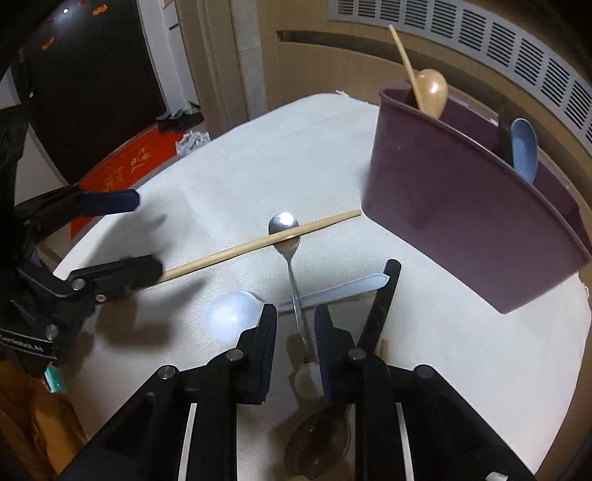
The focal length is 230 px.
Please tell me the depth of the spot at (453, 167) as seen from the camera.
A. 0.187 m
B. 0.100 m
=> B.
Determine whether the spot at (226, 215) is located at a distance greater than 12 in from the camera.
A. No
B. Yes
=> A.
